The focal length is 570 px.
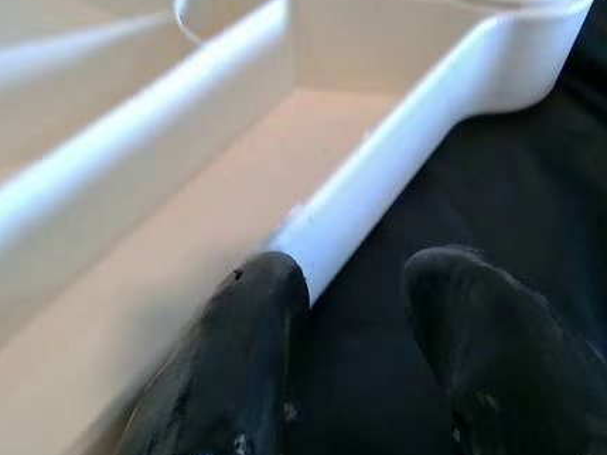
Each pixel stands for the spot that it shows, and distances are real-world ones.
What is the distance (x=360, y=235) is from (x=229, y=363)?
0.230ft

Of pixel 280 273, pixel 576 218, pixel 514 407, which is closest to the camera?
pixel 514 407

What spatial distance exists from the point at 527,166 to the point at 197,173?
100 millimetres

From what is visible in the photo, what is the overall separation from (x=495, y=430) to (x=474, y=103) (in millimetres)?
132

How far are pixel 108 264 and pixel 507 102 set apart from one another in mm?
128

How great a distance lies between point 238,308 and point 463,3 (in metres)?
0.12

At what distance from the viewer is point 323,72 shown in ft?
0.62

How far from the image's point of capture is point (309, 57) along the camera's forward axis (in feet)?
0.61

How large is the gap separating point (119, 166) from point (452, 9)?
100mm

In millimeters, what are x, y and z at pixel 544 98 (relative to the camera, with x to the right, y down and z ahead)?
(81, -44, 190)

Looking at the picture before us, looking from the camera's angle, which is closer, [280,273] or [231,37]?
[280,273]

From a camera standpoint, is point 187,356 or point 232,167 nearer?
point 187,356

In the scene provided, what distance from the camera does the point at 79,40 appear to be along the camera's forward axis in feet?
0.54

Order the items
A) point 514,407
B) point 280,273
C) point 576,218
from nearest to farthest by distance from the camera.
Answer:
point 514,407 < point 280,273 < point 576,218

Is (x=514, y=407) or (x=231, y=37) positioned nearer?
(x=514, y=407)

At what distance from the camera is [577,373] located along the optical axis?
0.06 meters

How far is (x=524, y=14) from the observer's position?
158mm

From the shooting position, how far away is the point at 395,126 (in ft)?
0.41

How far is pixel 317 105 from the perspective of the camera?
0.19 metres

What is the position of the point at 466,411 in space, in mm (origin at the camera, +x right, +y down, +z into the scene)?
(20, 23, 71)

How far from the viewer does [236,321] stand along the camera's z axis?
7.5cm

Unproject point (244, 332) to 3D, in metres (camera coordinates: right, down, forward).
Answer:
(-0.007, 0.013, 0.073)

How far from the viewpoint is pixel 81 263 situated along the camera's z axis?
138mm
